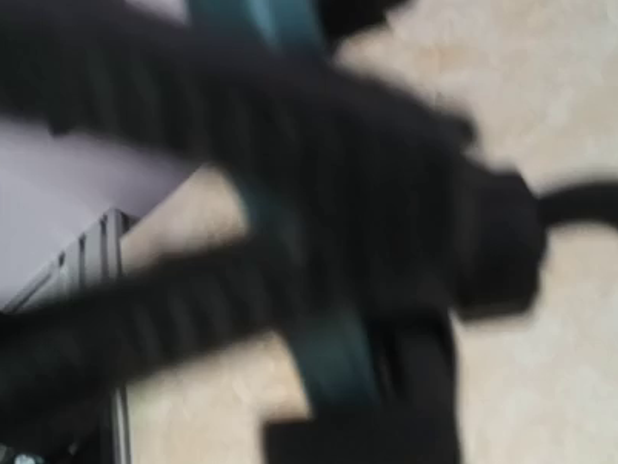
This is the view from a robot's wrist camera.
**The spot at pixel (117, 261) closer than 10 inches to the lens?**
no

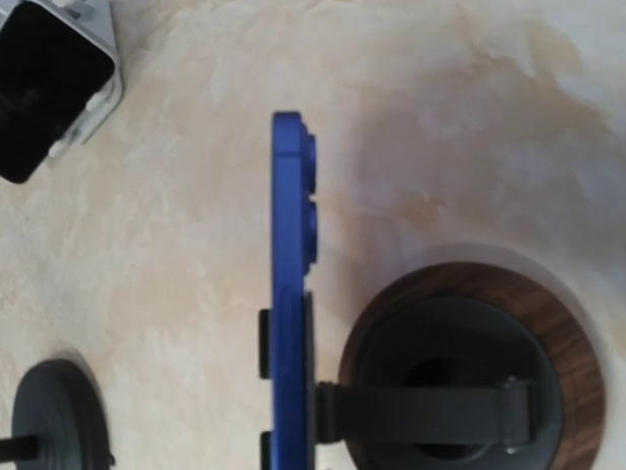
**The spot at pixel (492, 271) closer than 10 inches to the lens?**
yes

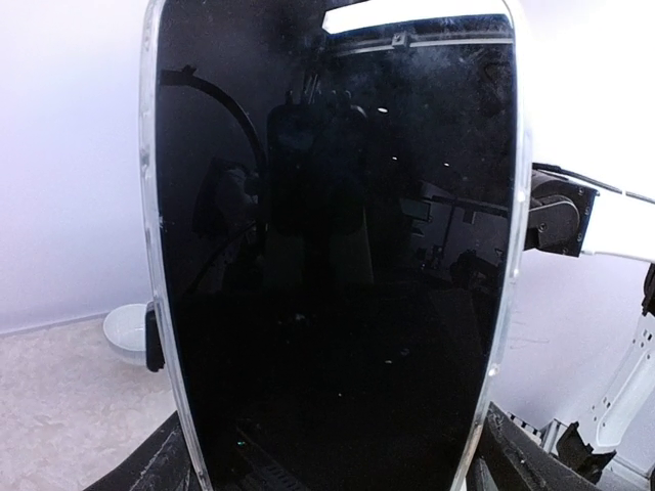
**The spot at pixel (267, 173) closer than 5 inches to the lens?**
yes

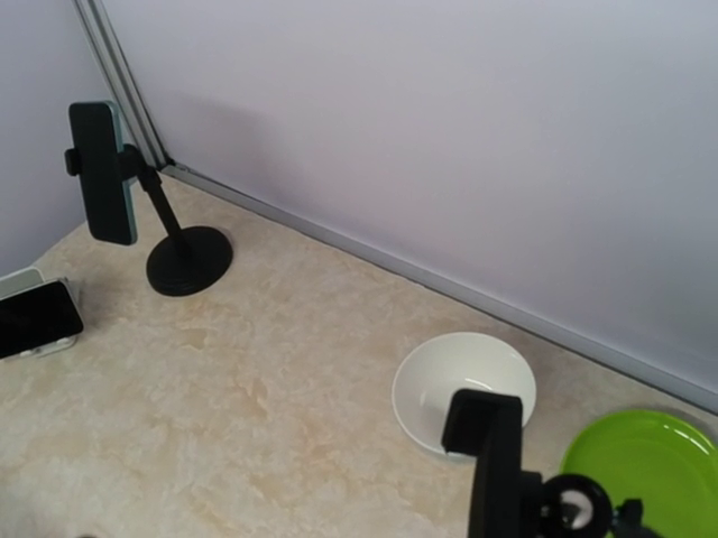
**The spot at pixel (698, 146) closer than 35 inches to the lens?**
yes

